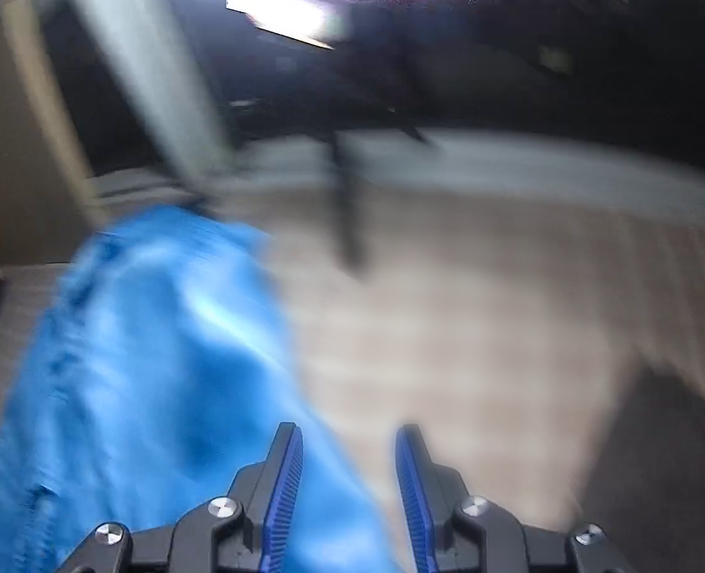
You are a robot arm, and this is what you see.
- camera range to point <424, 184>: 14.2 inches
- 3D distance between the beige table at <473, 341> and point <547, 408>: 2.7 inches
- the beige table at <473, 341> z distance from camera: 10.1 inches
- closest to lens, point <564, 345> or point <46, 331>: point <564, 345>
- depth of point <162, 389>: 9.8 inches
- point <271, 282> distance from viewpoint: 12.7 inches
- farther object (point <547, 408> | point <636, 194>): point <636, 194>
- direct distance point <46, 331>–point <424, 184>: 16.7 inches
